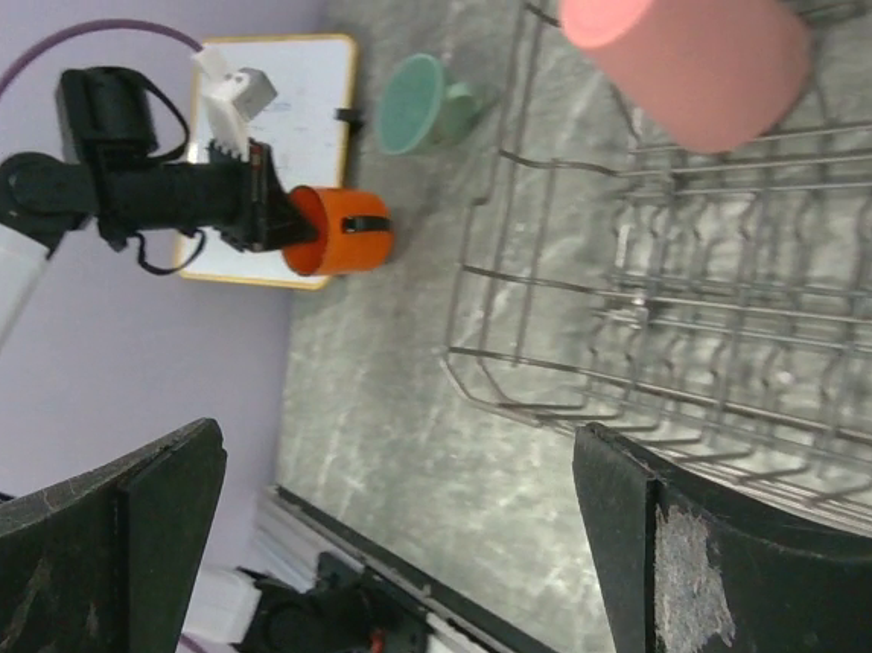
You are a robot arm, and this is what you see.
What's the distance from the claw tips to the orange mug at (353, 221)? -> around 44.5 centimetres
